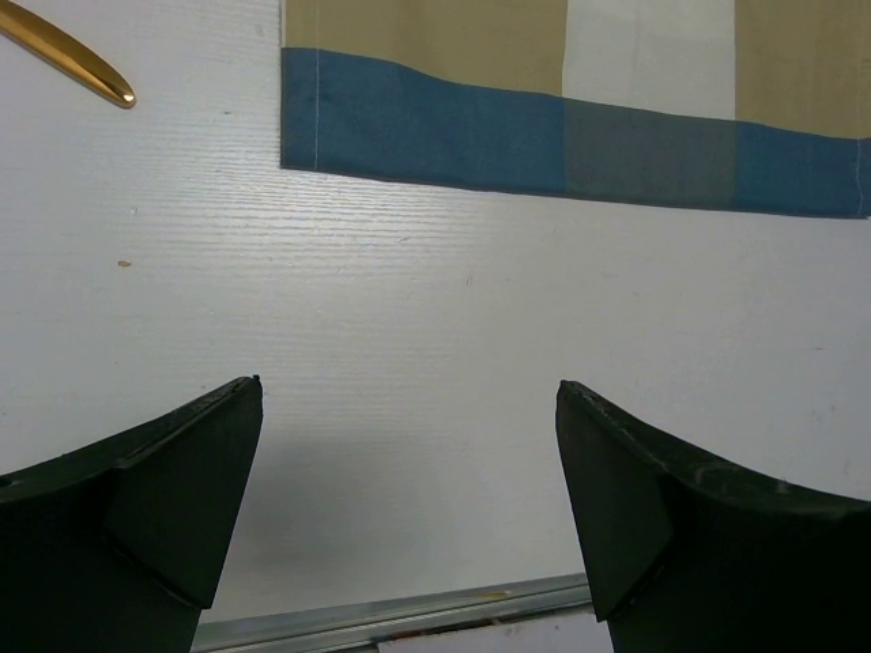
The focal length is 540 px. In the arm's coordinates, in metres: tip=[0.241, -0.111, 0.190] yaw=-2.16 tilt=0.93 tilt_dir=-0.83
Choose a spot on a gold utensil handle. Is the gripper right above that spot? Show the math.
Gold utensil handle: at (22, 26)
Spot straight below the gripper: (327, 362)
Gap right in the image ≈ -0.157 m
Gap up in the image ≈ 0.173 m
Image right, in the arm's axes = (cos(yaw), sin(yaw)) = (cos(-2.16), sin(-2.16)) = (-0.556, -0.831)
Image up, in the arm's axes = (-sin(yaw), cos(yaw)) = (0.831, -0.556)
Move = gap right * image right + gap up * image up = -0.157 * (-0.556, -0.831) + 0.173 * (0.831, -0.556) = (0.231, 0.034) m
New position = tip + move = (0.241, -0.111) + (0.231, 0.034) = (0.472, -0.077) m
Length of the move = sqrt(0.231^2 + 0.034^2) = 0.233 m
Lined up (within 0.02 m)? 0.233 >= 0.02, so no
